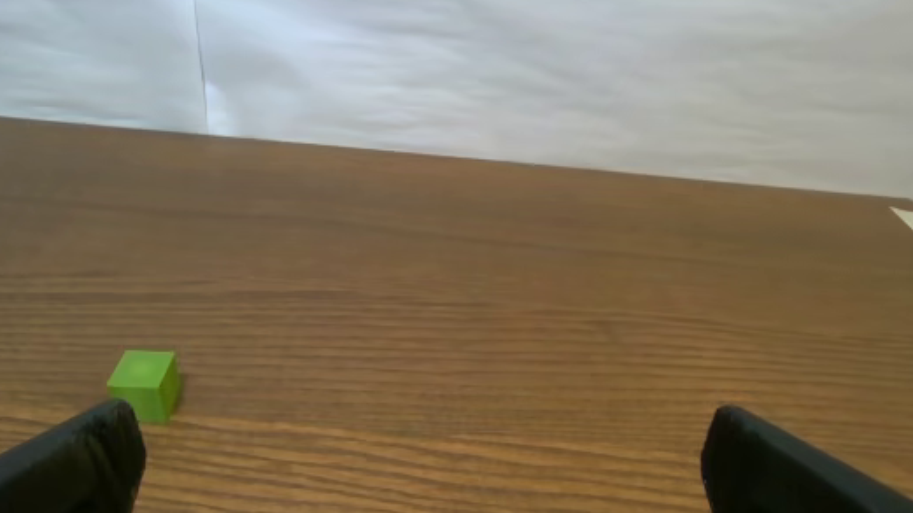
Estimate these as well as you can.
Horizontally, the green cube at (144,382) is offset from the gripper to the left.
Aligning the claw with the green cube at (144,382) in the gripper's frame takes 146 millimeters left and 124 millimeters down.
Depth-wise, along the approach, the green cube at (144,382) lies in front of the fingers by 156 millimeters.
